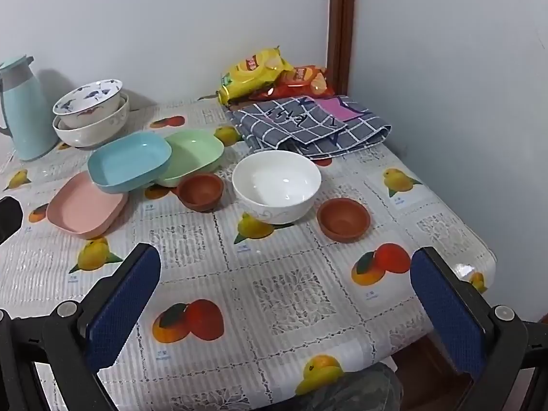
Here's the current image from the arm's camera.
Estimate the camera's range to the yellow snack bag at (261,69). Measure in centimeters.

roughly 65.2 centimeters

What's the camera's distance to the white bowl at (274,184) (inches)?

roughly 17.9 inches

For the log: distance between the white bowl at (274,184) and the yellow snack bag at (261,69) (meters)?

roughly 0.318 meters

